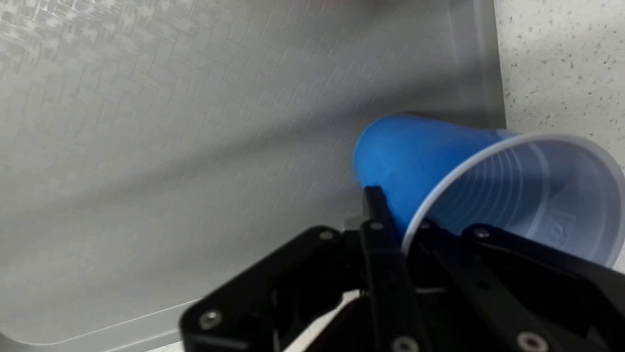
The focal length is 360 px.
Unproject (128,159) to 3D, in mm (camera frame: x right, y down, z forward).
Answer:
(-122, -8, 233)

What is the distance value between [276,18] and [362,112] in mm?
79

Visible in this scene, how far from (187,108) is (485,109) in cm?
19.4

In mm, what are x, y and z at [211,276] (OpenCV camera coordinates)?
(-79, 79, 270)

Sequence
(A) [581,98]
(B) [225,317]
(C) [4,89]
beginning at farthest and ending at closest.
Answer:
1. (A) [581,98]
2. (C) [4,89]
3. (B) [225,317]

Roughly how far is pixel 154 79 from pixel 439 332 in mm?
208

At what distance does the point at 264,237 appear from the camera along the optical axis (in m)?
0.262

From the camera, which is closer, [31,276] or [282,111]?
[282,111]

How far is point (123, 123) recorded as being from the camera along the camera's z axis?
225 millimetres

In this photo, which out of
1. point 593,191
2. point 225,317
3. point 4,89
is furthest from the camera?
point 4,89

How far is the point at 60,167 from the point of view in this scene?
0.757 ft

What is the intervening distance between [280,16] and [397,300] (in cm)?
18.2

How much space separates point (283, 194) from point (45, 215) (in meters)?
0.161

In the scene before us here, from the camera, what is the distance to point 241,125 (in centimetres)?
23.2

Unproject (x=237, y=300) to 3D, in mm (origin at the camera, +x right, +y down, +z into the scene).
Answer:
(-20, 33, 91)

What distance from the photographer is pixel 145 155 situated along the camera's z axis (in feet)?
0.764

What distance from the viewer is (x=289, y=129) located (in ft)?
0.773

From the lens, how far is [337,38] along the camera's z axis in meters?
0.219

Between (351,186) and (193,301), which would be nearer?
(351,186)

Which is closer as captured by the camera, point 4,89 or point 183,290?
point 4,89

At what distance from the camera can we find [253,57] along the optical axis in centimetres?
21.8

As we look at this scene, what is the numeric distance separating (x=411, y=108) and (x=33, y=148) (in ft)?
0.801

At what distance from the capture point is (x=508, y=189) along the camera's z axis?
18.2cm
